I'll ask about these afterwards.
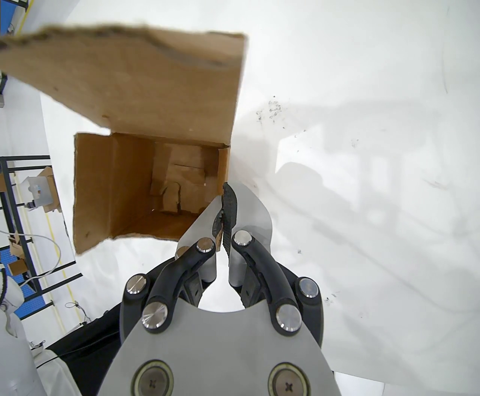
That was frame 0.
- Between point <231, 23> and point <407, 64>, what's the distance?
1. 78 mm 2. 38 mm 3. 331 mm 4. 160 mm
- 4
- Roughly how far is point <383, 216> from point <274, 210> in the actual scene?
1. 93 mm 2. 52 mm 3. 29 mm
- 1
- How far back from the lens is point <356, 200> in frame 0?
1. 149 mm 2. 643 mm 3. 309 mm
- 1
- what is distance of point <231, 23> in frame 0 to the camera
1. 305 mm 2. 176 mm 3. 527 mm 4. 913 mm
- 2
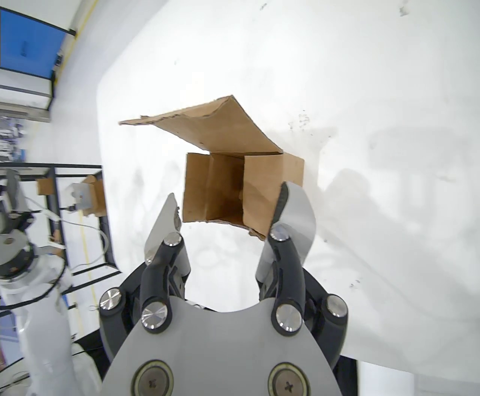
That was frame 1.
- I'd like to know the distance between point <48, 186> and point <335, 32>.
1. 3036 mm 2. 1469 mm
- 2
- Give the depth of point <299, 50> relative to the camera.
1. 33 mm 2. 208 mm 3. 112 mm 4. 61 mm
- 2
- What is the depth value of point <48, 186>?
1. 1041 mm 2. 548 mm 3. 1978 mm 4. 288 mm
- 1
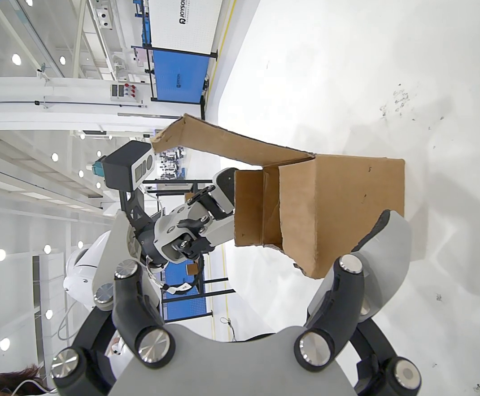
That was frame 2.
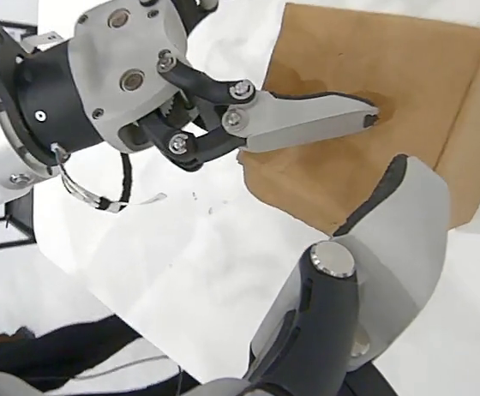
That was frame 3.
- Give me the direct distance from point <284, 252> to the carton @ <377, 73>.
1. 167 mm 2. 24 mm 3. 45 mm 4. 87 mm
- 1
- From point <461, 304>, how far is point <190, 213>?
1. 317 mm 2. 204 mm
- 2
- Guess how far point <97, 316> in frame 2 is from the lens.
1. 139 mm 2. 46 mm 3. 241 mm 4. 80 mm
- 4
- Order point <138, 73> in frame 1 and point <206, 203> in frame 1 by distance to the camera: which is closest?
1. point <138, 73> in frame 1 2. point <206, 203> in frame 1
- 2
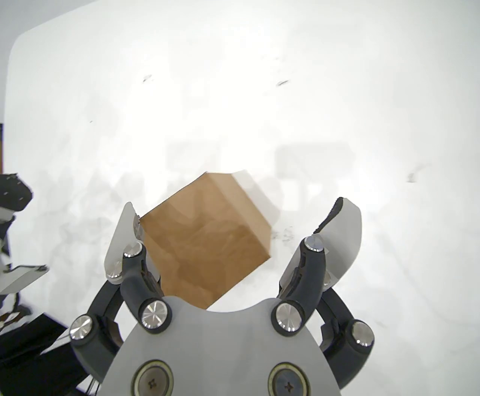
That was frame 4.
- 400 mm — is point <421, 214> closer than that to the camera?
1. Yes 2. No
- 1
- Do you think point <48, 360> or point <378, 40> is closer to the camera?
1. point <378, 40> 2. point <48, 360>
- 1
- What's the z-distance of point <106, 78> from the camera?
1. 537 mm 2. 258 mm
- 2
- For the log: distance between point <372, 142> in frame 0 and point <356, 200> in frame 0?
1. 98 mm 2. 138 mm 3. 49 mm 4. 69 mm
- 3
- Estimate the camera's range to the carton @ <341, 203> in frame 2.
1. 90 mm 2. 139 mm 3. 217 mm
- 2
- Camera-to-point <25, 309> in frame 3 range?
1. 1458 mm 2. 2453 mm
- 2
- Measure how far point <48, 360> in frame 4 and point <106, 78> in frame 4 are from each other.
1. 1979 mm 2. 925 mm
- 2
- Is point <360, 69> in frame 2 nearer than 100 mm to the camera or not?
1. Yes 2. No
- 2
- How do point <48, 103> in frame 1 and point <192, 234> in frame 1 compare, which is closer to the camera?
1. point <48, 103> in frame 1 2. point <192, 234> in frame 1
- 2
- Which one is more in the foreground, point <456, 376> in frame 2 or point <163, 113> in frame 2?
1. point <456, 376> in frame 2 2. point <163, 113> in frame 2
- 1
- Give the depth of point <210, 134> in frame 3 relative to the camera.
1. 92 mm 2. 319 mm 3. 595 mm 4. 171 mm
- 4
